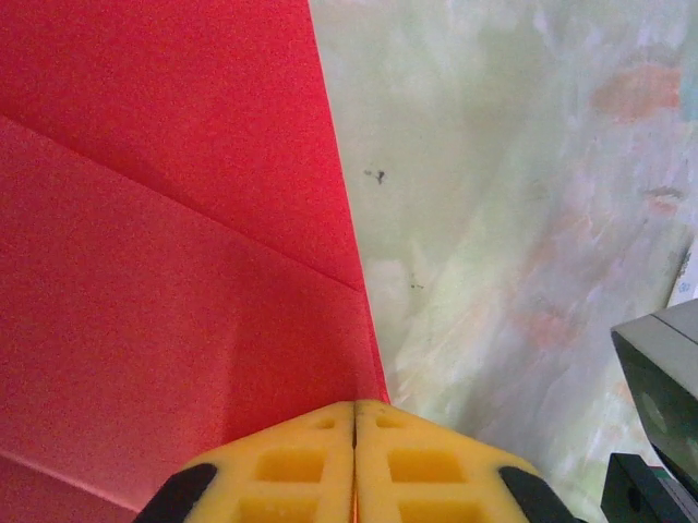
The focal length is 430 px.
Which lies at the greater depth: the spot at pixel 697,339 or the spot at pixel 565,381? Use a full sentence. Of the spot at pixel 697,339 and the spot at pixel 565,381, the one sitting further away is the spot at pixel 565,381.
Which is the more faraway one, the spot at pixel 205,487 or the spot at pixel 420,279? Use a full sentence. From the camera's viewpoint, the farther of the spot at pixel 205,487 and the spot at pixel 420,279 is the spot at pixel 420,279.
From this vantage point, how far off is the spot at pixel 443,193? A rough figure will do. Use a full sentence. The camera sees the spot at pixel 443,193 at a depth of 10 cm.
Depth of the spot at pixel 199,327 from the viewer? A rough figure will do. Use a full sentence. The spot at pixel 199,327 has a depth from the camera of 7 cm.
